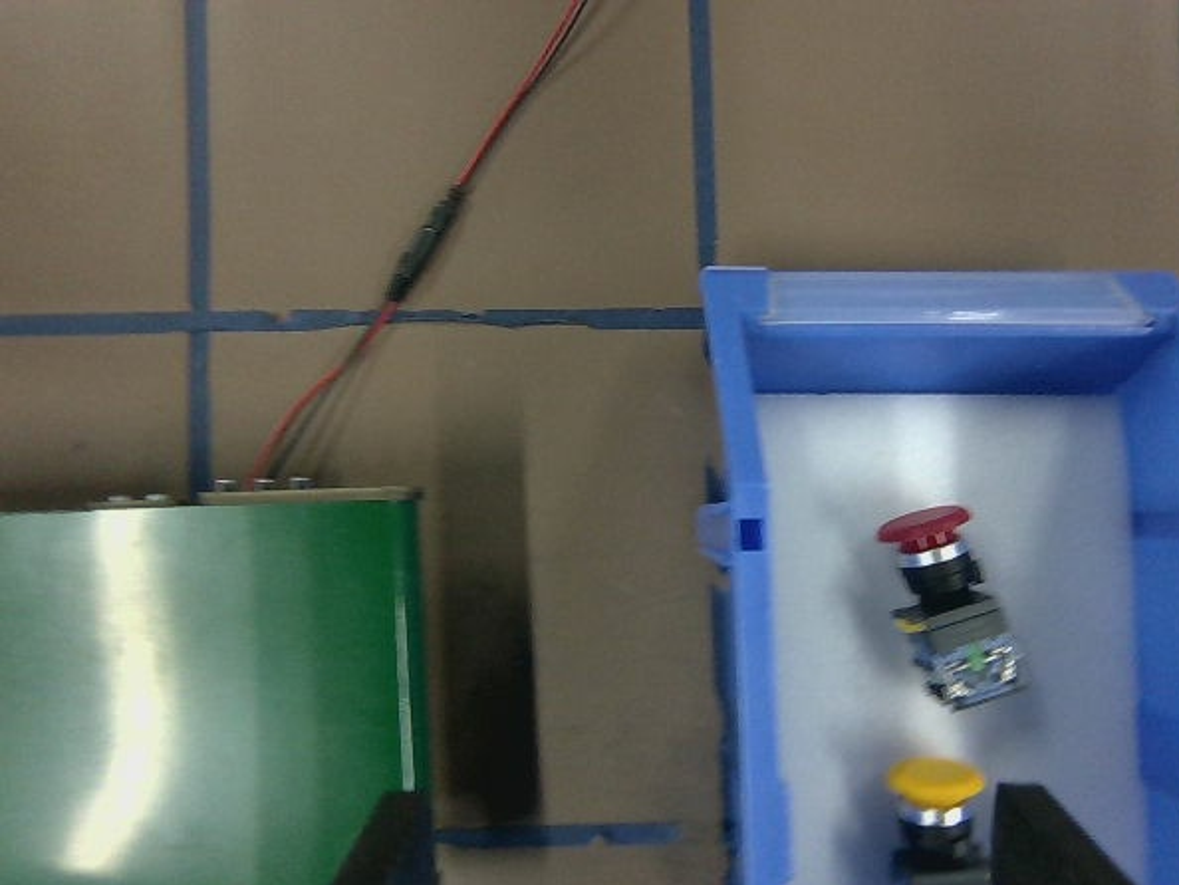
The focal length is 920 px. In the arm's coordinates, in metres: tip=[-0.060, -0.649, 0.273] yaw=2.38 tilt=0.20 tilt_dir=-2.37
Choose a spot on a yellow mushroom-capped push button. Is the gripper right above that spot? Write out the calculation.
Yellow mushroom-capped push button: at (927, 782)
Where the gripper would land: (664, 653)
Offset right in the picture ≈ 0.105 m
Offset up in the picture ≈ -0.049 m
Picture right, in the arm's axes = (cos(yaw), sin(yaw)) = (cos(2.38), sin(2.38)) = (-0.724, 0.690)
Picture up, in the arm's axes = (-sin(yaw), cos(yaw)) = (-0.690, -0.724)
Move = offset right × picture right + offset up × picture up = 0.105 × (-0.724, 0.690) + (-0.049) × (-0.690, -0.724) = (-0.042, 0.108) m
Target = tip + move = (-0.060, -0.649) + (-0.042, 0.108) = (-0.102, -0.541) m
Length of the move = √((-0.042)² + 0.108²) = 0.116 m
Lined up (within 0.02 m)? 0.116 ≥ 0.02, so no
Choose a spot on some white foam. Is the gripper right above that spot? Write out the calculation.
White foam: at (1035, 465)
Where the gripper would land: (664, 653)
Offset right in the picture ≈ 0.163 m
Offset up in the picture ≈ 0.081 m
Picture right, in the arm's axes = (cos(yaw), sin(yaw)) = (cos(2.38), sin(2.38)) = (-0.724, 0.690)
Picture up, in the arm's axes = (-sin(yaw), cos(yaw)) = (-0.690, -0.724)
Move = offset right × picture right + offset up × picture up = 0.163 × (-0.724, 0.690) + 0.081 × (-0.690, -0.724) = (-0.174, 0.054) m
Target = tip + move = (-0.060, -0.649) + (-0.174, 0.054) = (-0.234, -0.595) m
Length of the move = √((-0.174)² + 0.054²) = 0.182 m
Lined up (within 0.02 m)? 0.182 ≥ 0.02, so no
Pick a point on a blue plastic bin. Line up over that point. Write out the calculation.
Blue plastic bin: at (1132, 338)
Where the gripper would land: (664, 653)
Offset right in the picture ≈ 0.191 m
Offset up in the picture ≈ 0.128 m
Picture right, in the arm's axes = (cos(yaw), sin(yaw)) = (cos(2.38), sin(2.38)) = (-0.724, 0.690)
Picture up, in the arm's axes = (-sin(yaw), cos(yaw)) = (-0.690, -0.724)
Move = offset right × picture right + offset up × picture up = 0.191 × (-0.724, 0.690) + 0.128 × (-0.690, -0.724) = (-0.227, 0.039) m
Target = tip + move = (-0.060, -0.649) + (-0.227, 0.039) = (-0.287, -0.610) m
Length of the move = √((-0.227)² + 0.039²) = 0.230 m
Already lined up (within 0.02 m)? 0.230 ≥ 0.02, so no
